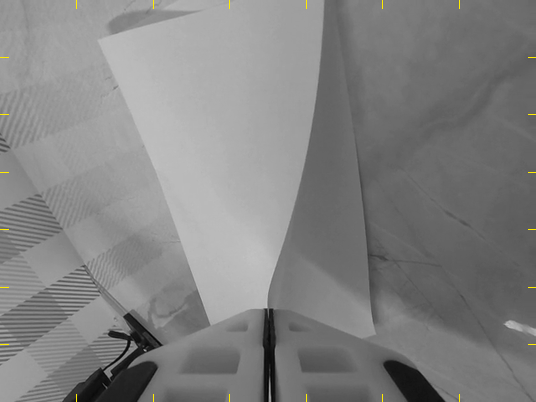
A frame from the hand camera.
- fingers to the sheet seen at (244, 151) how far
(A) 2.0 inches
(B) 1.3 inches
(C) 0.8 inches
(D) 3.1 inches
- A
